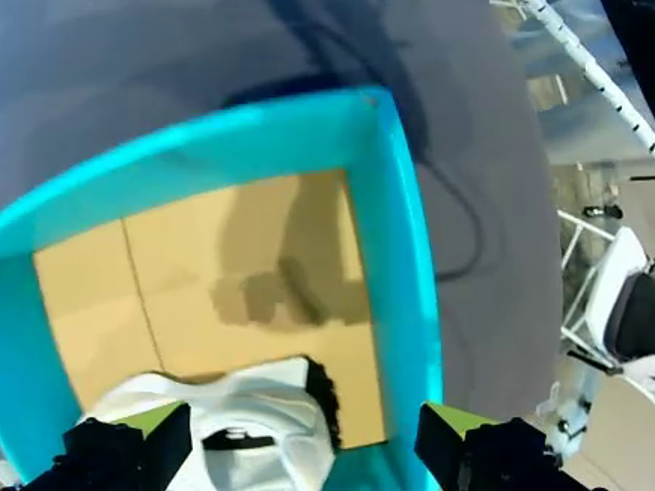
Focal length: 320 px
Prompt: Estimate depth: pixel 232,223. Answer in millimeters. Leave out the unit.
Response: 268

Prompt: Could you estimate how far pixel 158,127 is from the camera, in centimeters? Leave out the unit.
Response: 26.1

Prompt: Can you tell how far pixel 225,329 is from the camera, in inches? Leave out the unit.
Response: 10.7

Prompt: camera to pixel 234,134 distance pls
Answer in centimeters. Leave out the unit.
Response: 14.3

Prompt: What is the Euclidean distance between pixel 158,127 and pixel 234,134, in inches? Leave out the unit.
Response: 7.0

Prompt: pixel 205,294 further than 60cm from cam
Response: No

